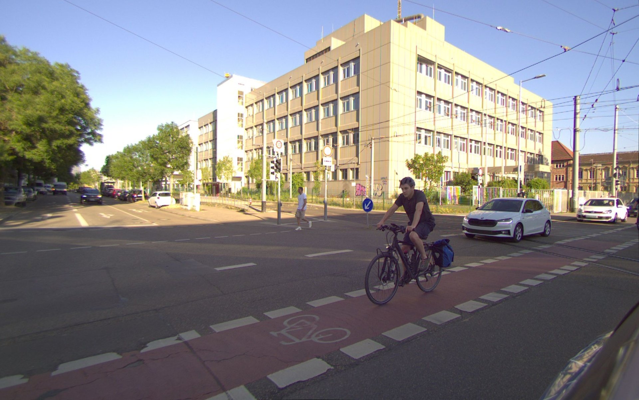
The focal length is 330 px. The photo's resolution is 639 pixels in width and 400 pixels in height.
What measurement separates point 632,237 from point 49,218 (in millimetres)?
26704

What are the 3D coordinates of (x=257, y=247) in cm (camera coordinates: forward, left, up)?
(940, 163, -140)

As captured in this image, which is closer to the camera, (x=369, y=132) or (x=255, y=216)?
(x=255, y=216)

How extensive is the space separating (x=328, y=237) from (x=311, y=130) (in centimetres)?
4296

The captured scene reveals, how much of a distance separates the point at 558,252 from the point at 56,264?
39.8 feet

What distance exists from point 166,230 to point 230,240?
4.74 m

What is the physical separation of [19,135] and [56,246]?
19.6 m

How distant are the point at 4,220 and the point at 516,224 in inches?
870

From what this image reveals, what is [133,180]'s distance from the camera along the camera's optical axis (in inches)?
1532

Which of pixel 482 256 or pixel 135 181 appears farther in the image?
pixel 135 181

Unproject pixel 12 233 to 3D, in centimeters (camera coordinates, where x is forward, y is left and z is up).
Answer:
(1158, 1061, -127)

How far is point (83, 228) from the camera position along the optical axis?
46.1ft

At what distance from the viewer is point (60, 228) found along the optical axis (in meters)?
13.9

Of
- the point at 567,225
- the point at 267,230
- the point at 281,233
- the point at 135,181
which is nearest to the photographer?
the point at 281,233

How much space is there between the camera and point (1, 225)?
13.7 m

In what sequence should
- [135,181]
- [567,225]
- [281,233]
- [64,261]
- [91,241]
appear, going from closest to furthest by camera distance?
[64,261]
[91,241]
[281,233]
[567,225]
[135,181]

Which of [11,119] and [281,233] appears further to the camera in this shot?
[11,119]

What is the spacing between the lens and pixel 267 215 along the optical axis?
21.1 m

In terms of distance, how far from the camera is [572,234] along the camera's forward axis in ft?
40.7

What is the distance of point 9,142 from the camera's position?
21.8 meters

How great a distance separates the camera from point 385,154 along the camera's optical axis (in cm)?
4066

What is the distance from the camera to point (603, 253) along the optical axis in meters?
8.66

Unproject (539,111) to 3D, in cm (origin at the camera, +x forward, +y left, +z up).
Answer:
(7062, -4802, 1749)
